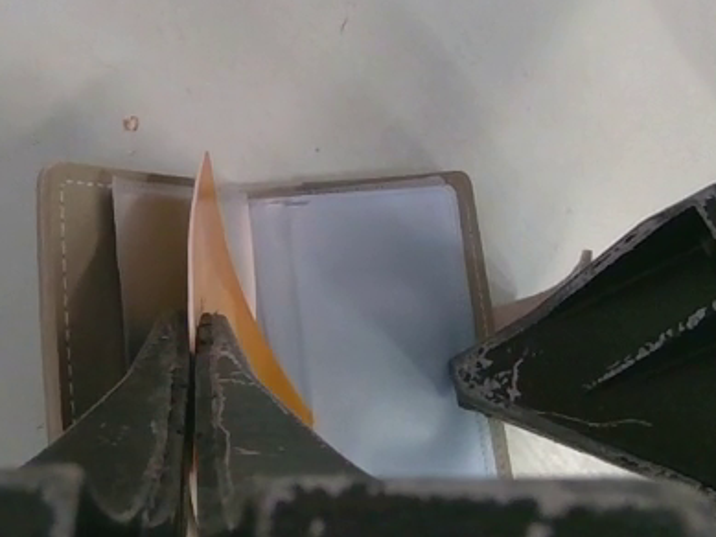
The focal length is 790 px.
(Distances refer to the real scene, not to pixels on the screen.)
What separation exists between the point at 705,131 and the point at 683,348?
0.165m

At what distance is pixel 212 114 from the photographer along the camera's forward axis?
0.199 meters

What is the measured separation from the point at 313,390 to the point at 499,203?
8.9cm

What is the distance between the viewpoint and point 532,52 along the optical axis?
0.891 feet

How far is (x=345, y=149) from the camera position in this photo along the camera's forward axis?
22.3cm

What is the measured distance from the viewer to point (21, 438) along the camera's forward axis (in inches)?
6.46

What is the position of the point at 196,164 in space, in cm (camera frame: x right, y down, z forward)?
(-4.1, -2.6, 19.5)

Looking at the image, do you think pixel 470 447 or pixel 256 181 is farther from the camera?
pixel 470 447

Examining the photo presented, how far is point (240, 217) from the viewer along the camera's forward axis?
201 millimetres

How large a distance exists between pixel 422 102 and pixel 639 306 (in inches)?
3.39

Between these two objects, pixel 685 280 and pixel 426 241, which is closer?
pixel 685 280

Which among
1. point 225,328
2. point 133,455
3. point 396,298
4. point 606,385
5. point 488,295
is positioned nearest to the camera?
point 133,455

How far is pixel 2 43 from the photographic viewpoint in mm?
168

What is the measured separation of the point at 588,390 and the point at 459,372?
3.8 cm

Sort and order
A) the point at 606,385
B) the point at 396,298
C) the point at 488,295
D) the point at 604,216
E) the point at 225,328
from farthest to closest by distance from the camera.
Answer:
the point at 604,216
the point at 488,295
the point at 396,298
the point at 606,385
the point at 225,328

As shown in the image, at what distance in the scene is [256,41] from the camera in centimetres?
20.9

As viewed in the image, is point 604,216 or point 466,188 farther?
point 604,216

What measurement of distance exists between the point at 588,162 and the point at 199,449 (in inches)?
8.85

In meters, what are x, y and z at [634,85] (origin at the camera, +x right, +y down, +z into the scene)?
(0.095, -0.065, 0.301)

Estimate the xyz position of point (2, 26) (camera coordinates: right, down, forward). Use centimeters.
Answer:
(-8.1, -5.6, 16.8)

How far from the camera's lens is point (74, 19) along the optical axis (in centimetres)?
17.8

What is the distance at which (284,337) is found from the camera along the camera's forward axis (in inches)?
8.05

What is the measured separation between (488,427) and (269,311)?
0.077 m
